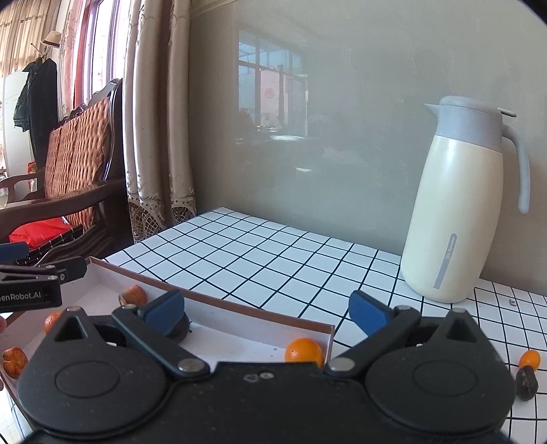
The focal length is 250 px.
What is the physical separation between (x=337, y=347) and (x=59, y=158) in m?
1.612

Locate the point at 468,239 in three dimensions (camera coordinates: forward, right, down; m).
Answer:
(0.242, 0.247, 0.009)

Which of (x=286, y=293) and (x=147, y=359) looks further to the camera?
(x=286, y=293)

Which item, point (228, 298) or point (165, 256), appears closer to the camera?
point (228, 298)

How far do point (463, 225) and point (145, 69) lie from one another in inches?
27.04

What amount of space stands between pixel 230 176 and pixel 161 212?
0.667 feet

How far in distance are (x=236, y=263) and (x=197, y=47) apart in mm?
575

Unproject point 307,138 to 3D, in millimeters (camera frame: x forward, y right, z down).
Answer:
(468, 76, -182)

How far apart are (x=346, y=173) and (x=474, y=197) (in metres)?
0.251

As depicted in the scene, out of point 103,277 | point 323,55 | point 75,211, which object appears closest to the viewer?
point 103,277

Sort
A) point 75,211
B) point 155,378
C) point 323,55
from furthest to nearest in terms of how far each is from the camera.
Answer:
point 75,211
point 323,55
point 155,378

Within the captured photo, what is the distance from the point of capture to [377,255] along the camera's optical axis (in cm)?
41.4

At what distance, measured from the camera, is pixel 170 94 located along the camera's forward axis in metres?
0.509

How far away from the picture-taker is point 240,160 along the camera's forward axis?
0.575 m

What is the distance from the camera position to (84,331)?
6.0 centimetres

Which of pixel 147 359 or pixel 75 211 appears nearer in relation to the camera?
pixel 147 359

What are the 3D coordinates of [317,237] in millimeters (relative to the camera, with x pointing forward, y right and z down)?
(477, 94, 11)

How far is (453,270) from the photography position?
0.857 ft

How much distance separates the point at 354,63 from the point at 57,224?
116.4cm

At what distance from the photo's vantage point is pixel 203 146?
0.623 meters

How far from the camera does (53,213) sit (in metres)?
0.481

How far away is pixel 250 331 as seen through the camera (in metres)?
0.243

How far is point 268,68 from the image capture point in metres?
0.457
